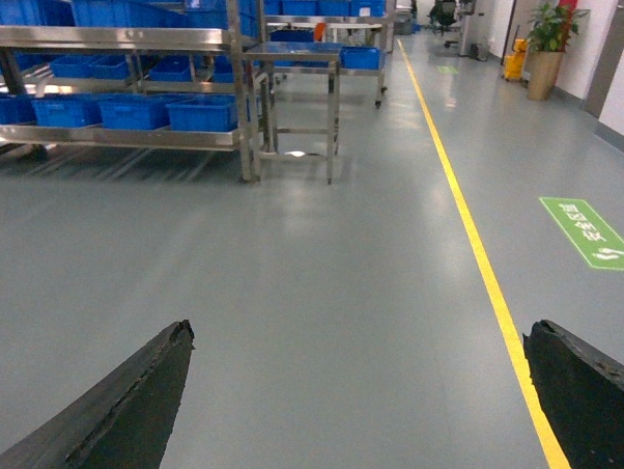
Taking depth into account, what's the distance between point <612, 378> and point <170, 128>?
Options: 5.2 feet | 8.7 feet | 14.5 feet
8.7 feet
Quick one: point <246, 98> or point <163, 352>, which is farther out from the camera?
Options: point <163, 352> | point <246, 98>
point <246, 98>
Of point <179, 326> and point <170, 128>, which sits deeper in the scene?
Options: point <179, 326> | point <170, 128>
point <170, 128>
